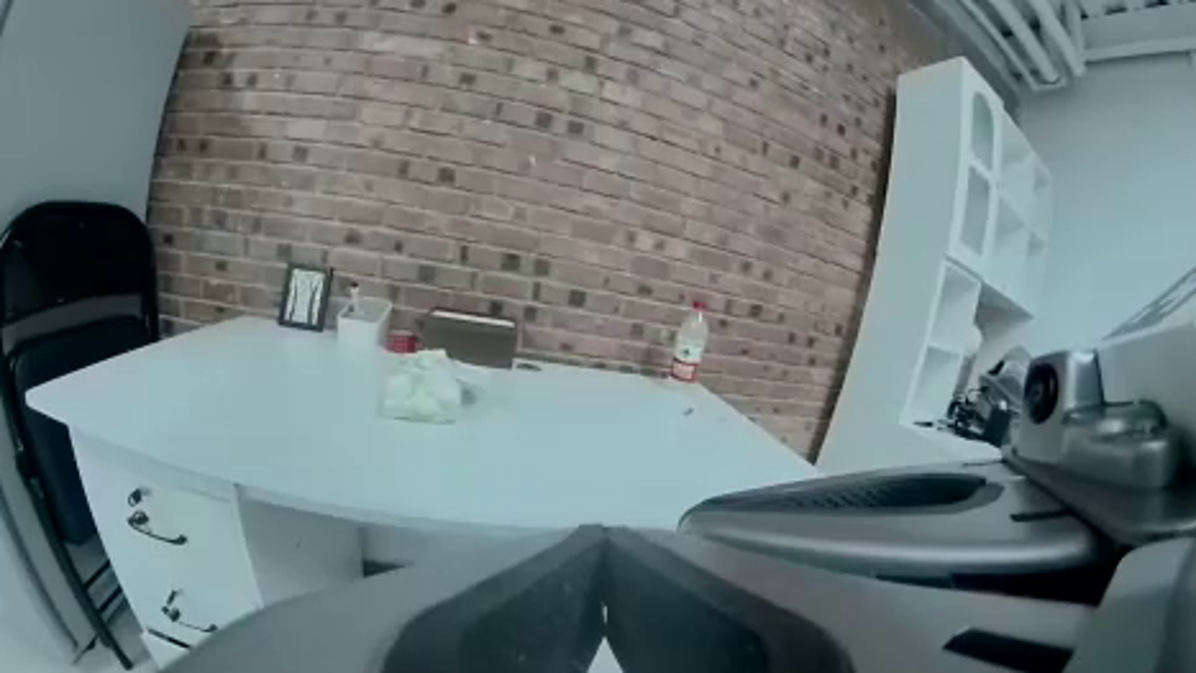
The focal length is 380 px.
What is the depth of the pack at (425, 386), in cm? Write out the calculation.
Actual size ≈ 10.6 cm
Edges: (385, 386), (462, 386)
Size in pixels = 462 − 385 = 77 px
Depth = focal length × actual size ÷ size in pixels = 380 × 10.6 ÷ 77 = 52.3 cm
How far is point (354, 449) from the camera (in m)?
0.411
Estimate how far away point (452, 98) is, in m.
0.783
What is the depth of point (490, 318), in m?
0.873
